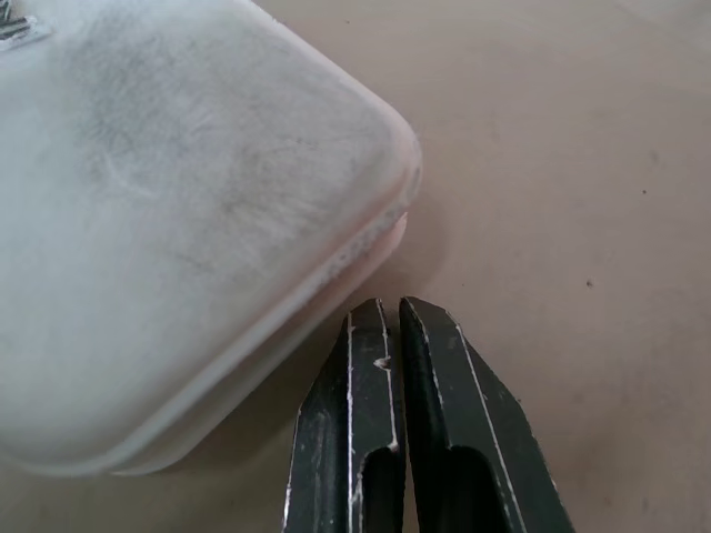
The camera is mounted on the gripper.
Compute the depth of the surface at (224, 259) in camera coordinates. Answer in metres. It's roughly 0.068 m from the lens.
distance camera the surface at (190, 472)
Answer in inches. Roughly 3.3 in from the viewpoint.
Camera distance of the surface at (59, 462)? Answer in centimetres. Its depth is about 6.4 cm.
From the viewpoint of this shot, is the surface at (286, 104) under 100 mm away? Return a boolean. true
